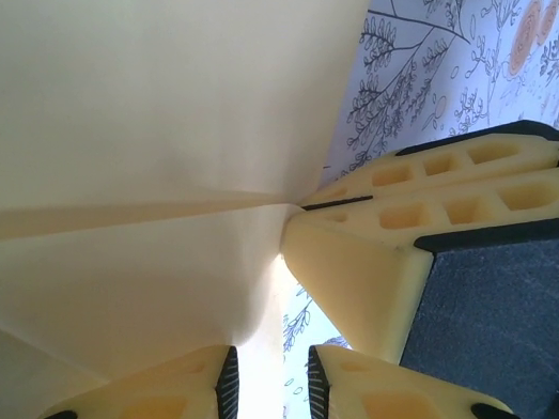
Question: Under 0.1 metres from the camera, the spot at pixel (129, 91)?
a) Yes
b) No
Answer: a)

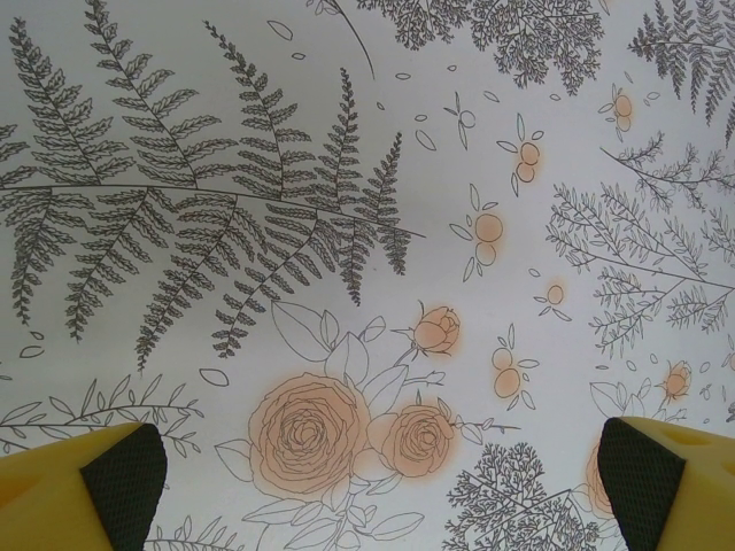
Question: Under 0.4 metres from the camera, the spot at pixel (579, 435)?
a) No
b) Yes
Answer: b)

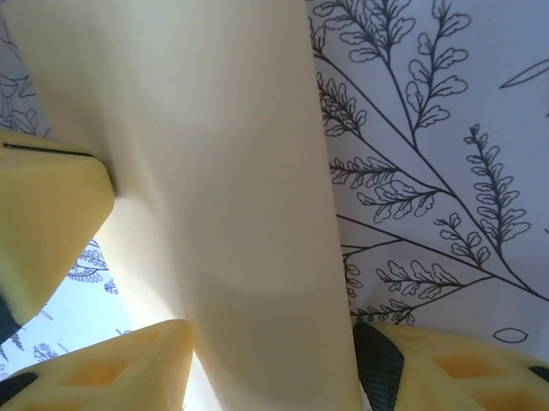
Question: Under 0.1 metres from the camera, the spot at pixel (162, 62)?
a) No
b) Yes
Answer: b)

